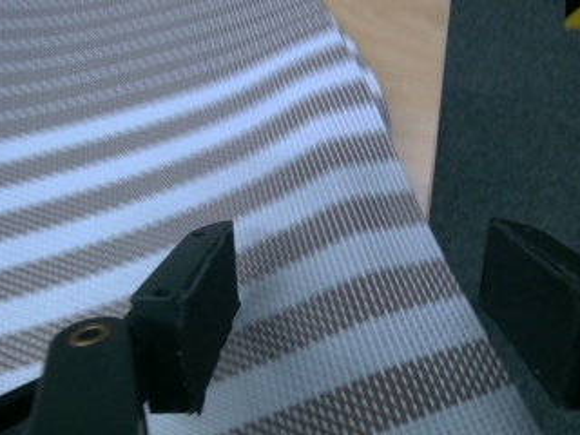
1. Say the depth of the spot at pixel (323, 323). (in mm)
124
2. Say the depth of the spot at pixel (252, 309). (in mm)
119
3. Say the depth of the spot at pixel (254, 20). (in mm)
183
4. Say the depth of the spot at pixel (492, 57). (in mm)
964
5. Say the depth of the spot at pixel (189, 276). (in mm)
75
